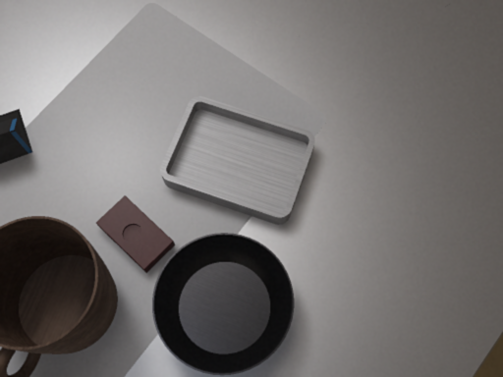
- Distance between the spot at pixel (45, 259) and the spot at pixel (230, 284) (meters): 0.16
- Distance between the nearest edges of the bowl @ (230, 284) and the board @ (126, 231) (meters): 0.02
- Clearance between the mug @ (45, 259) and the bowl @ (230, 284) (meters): 0.03
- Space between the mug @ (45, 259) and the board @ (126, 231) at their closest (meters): 0.02
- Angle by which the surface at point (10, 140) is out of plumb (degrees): 0
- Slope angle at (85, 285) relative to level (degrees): 0
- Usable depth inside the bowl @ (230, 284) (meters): 0.03
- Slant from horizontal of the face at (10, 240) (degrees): 88
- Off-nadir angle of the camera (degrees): 20
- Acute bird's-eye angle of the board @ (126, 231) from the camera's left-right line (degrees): 43
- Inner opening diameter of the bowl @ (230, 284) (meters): 0.11
